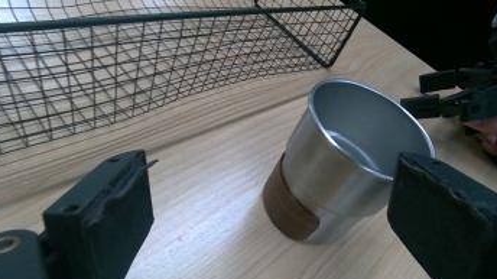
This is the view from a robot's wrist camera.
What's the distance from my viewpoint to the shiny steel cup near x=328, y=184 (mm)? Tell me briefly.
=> The distance between the lens and the shiny steel cup near x=328, y=184 is 164 mm.
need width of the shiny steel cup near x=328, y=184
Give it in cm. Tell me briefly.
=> Side to side, the width of the shiny steel cup near x=328, y=184 is about 6 cm.
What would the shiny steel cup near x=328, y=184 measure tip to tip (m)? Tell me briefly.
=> The longest measurement of the shiny steel cup near x=328, y=184 is around 0.11 m.
